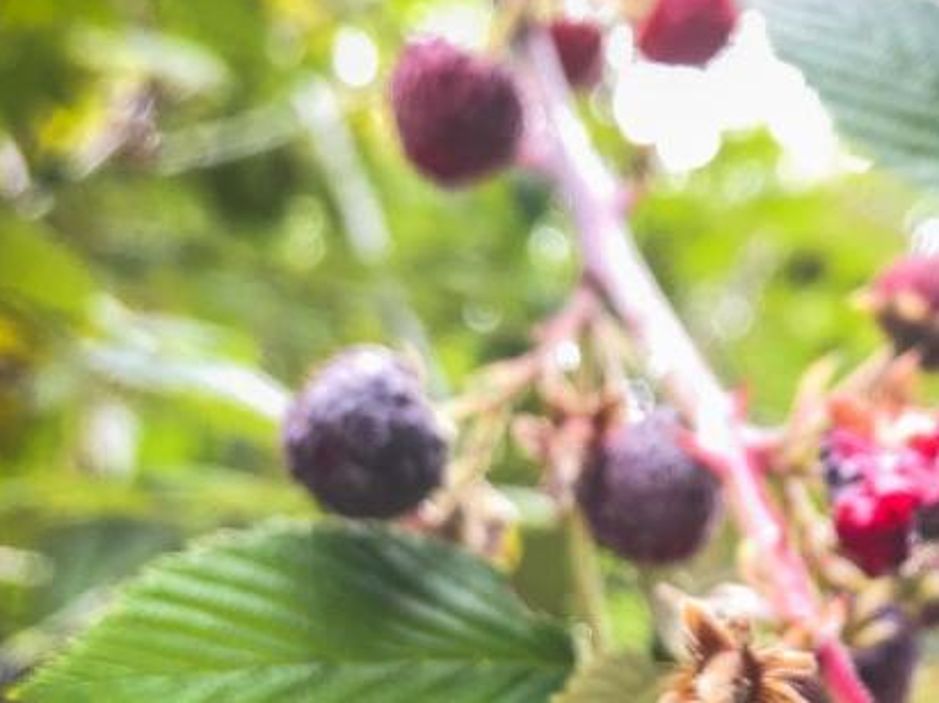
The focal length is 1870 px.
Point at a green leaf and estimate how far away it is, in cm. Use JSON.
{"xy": [311, 667], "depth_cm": 14.4}
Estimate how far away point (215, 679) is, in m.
0.14
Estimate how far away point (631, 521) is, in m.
0.15
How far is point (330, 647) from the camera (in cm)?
14.4
